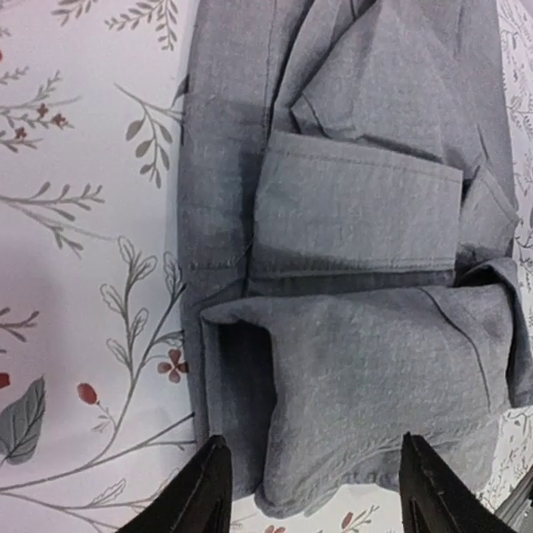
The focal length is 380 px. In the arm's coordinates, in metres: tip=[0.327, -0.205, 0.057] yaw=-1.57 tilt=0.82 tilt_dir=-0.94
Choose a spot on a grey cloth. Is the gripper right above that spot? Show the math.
Grey cloth: pixel (376, 193)
Going straight down, the gripper lands at: (270, 427)
Offset right in the picture ≈ 0.057 m
Offset up in the picture ≈ 0.080 m
Picture right, in the arm's axes = (cos(yaw), sin(yaw)) = (cos(-1.57), sin(-1.57)) = (0.001, -1.000)
Picture up, in the arm's axes = (-sin(yaw), cos(yaw)) = (1.000, 0.001)
Move = offset right · picture right + offset up · picture up = 0.057 · (0.001, -1.000) + 0.080 · (1.000, 0.001) = (0.080, -0.057) m
Target = tip + move = (0.327, -0.205) + (0.080, -0.057) = (0.407, -0.262) m
Distance to move = √(0.080² + (-0.057)²) = 0.098 m
Lined up (within 0.02 m)? 0.098 ≥ 0.02, so no
